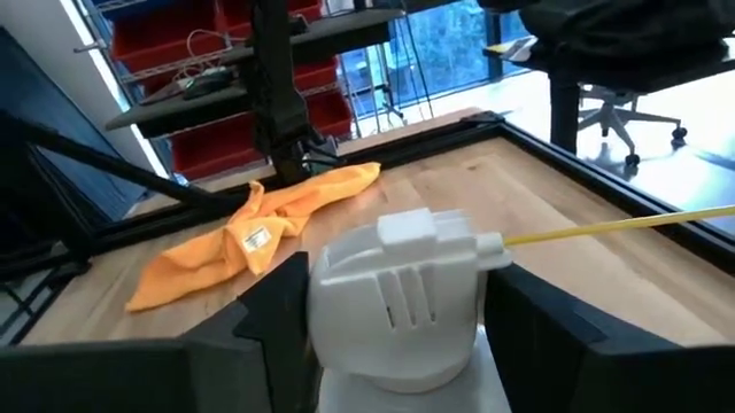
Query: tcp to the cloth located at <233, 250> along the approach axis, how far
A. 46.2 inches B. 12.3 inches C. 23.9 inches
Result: B
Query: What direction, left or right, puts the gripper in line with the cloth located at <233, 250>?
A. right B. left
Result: B
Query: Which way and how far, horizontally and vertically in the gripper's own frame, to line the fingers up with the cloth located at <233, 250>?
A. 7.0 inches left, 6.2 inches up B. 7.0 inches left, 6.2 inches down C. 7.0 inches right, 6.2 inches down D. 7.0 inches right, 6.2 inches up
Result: B
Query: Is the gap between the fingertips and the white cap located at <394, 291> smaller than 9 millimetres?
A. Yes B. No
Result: B
